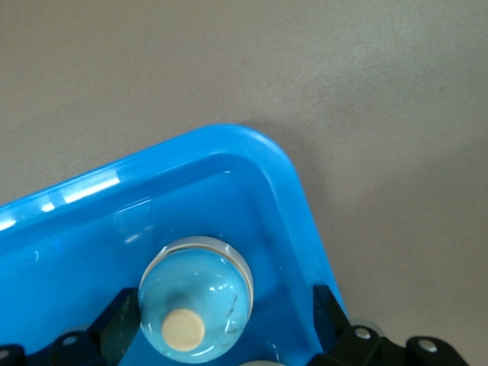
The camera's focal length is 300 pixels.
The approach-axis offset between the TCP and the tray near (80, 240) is 1.4 cm.
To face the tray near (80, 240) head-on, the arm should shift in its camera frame up.
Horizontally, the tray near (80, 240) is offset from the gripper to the left.
